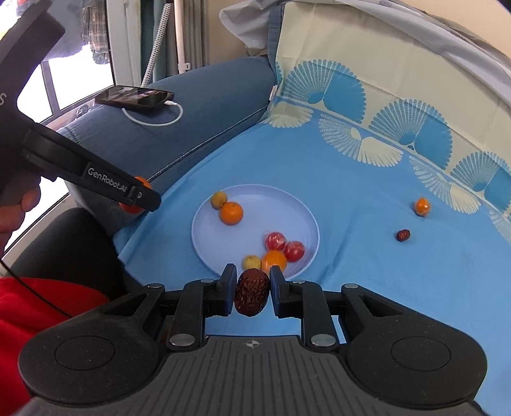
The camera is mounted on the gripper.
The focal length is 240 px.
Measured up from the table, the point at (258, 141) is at 0.0cm.
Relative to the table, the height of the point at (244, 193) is 1.5cm.
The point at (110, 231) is 2.4cm above the table.
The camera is 30.6cm above the table.
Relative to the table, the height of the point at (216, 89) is 13.3cm.
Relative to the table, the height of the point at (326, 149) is 0.0cm.
